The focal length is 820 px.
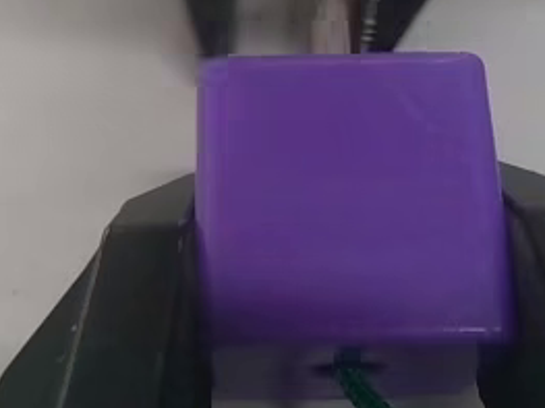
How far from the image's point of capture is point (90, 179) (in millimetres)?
103

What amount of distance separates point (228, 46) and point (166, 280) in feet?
0.14

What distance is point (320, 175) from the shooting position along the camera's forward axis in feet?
0.26

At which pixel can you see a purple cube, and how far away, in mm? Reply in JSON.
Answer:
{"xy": [353, 220], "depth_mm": 76}

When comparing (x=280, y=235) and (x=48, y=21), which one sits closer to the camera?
(x=280, y=235)

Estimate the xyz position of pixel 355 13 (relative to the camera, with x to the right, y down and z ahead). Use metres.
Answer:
(0.011, -0.025, 0.105)

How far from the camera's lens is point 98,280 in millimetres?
70

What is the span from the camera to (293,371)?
0.08m

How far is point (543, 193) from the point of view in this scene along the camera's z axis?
0.263ft

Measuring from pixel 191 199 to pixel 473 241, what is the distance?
0.091ft

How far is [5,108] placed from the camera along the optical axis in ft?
0.35

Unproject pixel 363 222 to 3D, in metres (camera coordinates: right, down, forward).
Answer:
(0.008, 0.002, 0.076)

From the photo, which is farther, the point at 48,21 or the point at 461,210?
the point at 48,21

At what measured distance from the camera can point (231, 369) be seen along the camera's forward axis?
8.2 cm

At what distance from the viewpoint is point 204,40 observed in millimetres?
102
